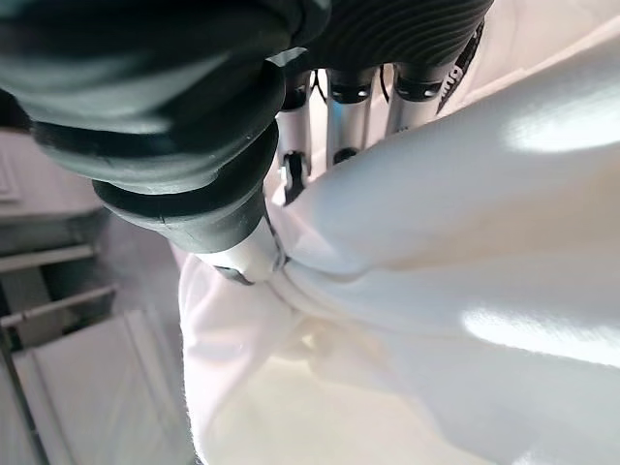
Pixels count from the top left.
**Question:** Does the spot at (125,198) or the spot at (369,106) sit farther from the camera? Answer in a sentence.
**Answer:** Between the spot at (125,198) and the spot at (369,106), the object deeper in the scene is the spot at (369,106).

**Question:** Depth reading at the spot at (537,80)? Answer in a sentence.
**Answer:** Relative to the camera, the spot at (537,80) sits at a depth of 3.0 inches.

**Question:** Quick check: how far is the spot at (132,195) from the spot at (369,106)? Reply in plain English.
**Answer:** Straight-line distance, the spot at (132,195) to the spot at (369,106): 3.6 inches.

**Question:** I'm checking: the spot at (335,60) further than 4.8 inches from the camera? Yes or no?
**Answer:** no

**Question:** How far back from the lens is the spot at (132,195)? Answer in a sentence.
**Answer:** The spot at (132,195) is at a depth of 2.8 inches.

